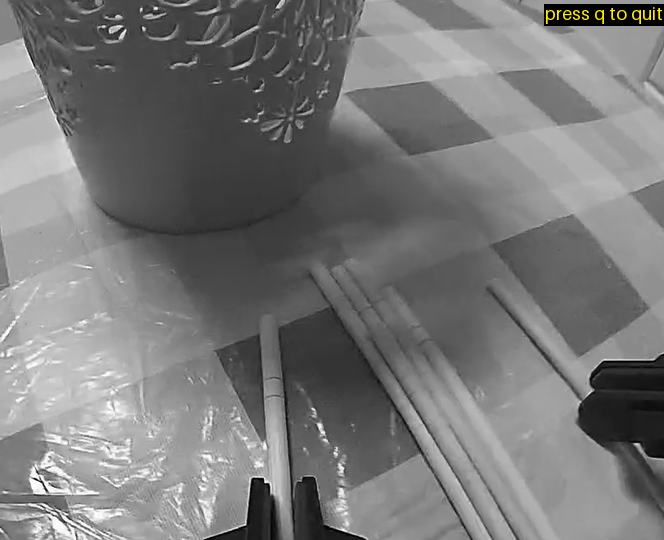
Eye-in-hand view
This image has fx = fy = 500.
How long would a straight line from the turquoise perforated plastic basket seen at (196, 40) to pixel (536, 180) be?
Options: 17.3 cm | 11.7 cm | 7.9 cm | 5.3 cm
17.3 cm
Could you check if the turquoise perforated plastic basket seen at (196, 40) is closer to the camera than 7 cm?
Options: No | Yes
No
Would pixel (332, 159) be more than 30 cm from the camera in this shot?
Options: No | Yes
No
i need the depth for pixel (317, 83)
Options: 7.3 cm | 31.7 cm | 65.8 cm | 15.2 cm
15.2 cm
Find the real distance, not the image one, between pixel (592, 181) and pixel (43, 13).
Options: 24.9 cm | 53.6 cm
24.9 cm
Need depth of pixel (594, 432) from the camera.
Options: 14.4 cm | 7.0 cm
14.4 cm
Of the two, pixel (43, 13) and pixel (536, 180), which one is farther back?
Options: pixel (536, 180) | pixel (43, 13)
pixel (536, 180)
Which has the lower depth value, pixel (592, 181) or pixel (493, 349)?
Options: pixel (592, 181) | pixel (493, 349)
pixel (493, 349)
